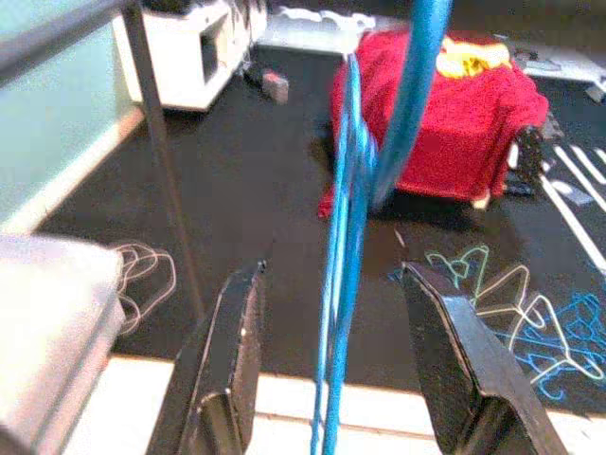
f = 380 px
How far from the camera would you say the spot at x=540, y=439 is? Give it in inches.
It's about 2.5 inches away.
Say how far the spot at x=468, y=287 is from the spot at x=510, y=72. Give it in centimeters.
roughly 69.7 centimeters
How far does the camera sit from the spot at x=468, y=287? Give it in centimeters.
Roughly 120.7 centimeters from the viewpoint.
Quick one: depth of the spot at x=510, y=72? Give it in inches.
I'd say 48.4 inches.
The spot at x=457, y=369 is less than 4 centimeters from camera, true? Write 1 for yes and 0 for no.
0
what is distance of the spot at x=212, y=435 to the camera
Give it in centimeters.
6.9 centimeters from the camera.
